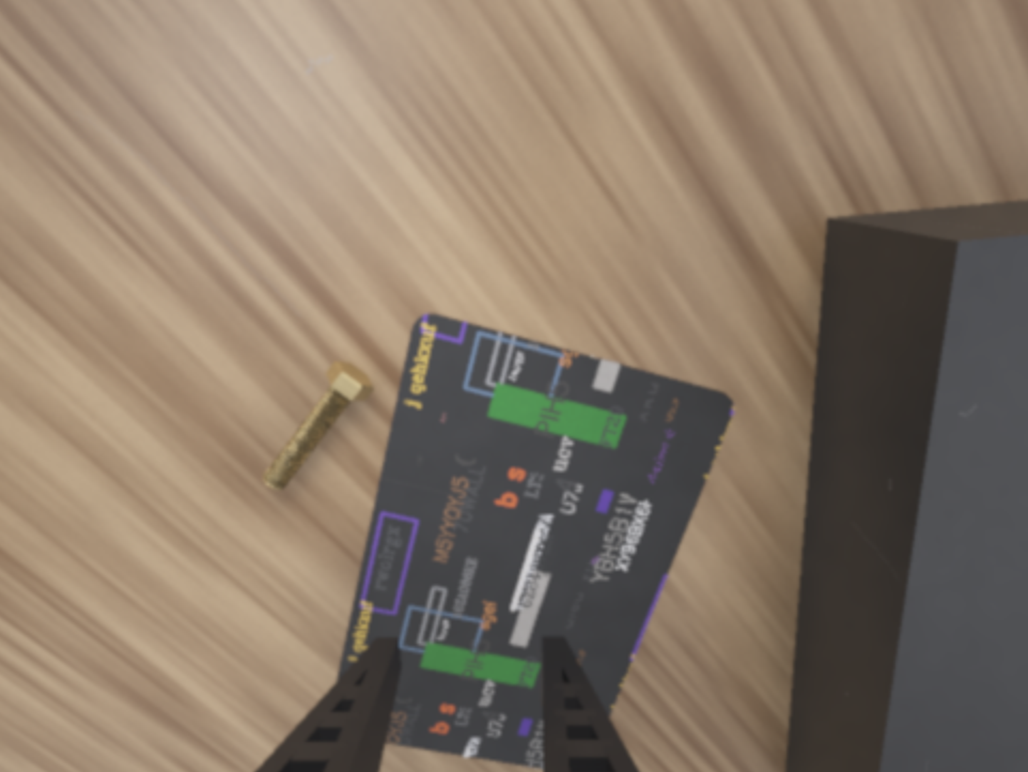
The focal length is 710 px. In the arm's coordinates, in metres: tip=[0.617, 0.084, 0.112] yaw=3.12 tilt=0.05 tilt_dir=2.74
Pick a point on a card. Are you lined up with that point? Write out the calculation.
Card: pixel (522, 529)
Going straight down, the gripper lands at: (474, 594)
Gap right in the image ≈ 0.009 m
Gap up in the image ≈ 0.013 m
Image right, in the arm's axes = (cos(yaw), sin(yaw)) = (cos(3.12), sin(3.12)) = (-1.000, 0.022)
Image up, in the arm's axes = (-sin(yaw), cos(yaw)) = (-0.022, -1.000)
Move = gap right × image right + gap up × image up = 0.009 × (-1.000, 0.022) + 0.013 × (-0.022, -1.000) = (-0.009, -0.013) m
Target = tip + move = (0.617, 0.084) + (-0.009, -0.013) = (0.608, 0.071) m
Length of the move = √((-0.009)² + (-0.013)²) = 0.016 m
Lined up (within 0.02 m)? 0.016 < 0.02, so yes
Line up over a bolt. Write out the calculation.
Bolt: pixel (319, 422)
Going straight down, the gripper lands at: (474, 594)
Gap right in the image ≈ -0.022 m
Gap up in the image ≈ 0.036 m
Image right, in the arm's axes = (cos(yaw), sin(yaw)) = (cos(3.12), sin(3.12)) = (-1.000, 0.022)
Image up, in the arm's axes = (-sin(yaw), cos(yaw)) = (-0.022, -1.000)
Move = gap right × image right + gap up × image up = -0.022 × (-1.000, 0.022) + 0.036 × (-0.022, -1.000) = (0.021, -0.036) m
Target = tip + move = (0.617, 0.084) + (0.021, -0.036) = (0.638, 0.048) m
Length of the move = √(0.021² + (-0.036)²) = 0.042 m
Lined up to begin with (within 0.02 m)? 0.042 ≥ 0.02, so no
